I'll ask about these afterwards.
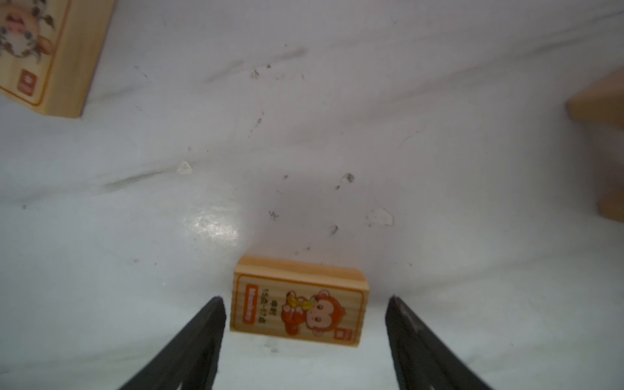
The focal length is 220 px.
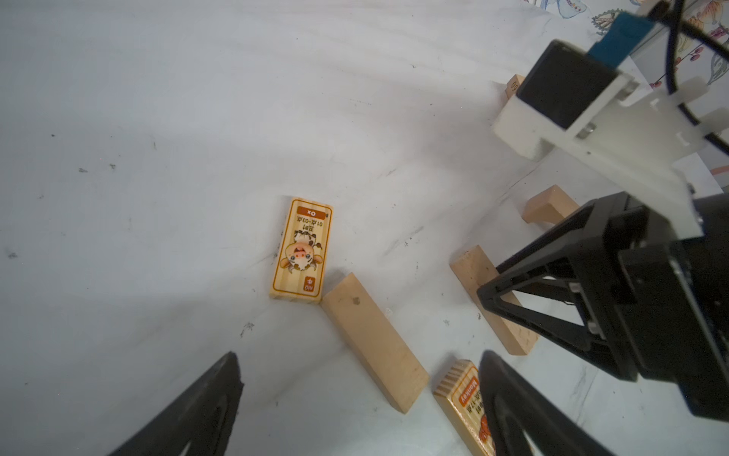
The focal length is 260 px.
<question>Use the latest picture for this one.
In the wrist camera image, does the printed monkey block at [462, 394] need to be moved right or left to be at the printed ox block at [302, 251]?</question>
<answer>Left.</answer>
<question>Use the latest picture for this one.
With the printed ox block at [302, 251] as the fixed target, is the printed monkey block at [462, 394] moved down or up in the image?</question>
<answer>Up.</answer>
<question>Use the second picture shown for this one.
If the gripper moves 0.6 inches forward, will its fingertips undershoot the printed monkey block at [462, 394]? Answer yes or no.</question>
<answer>Yes.</answer>
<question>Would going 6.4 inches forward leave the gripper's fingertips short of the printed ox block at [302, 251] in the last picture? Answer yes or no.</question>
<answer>No.</answer>
